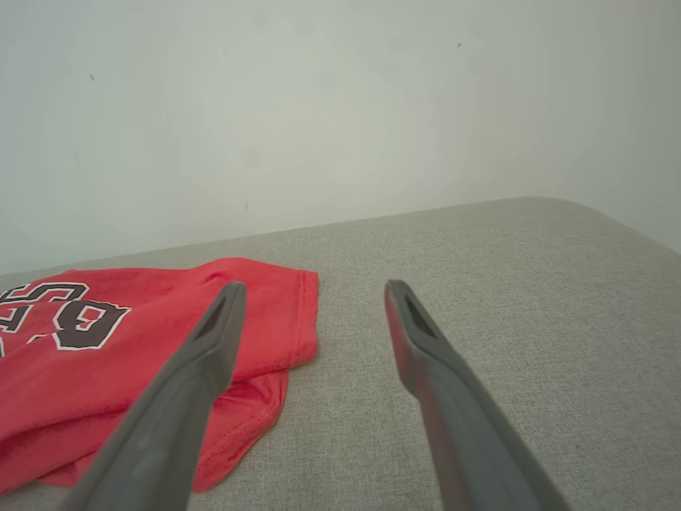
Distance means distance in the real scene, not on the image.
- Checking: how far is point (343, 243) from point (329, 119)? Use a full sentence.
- Measured point to point, point (343, 243) and point (329, 119) are 26.2 centimetres apart.
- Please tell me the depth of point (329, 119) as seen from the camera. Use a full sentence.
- The estimated depth of point (329, 119) from the camera is 57.6 centimetres.
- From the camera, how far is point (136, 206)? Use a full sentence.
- Point (136, 206) appears at a camera distance of 61.5 centimetres.
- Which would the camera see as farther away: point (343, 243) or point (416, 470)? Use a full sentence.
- In this photo, of point (343, 243) and point (416, 470), the more distant one is point (343, 243).
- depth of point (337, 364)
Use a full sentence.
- From the viewpoint of this photo, point (337, 364) is 24.2 centimetres away.
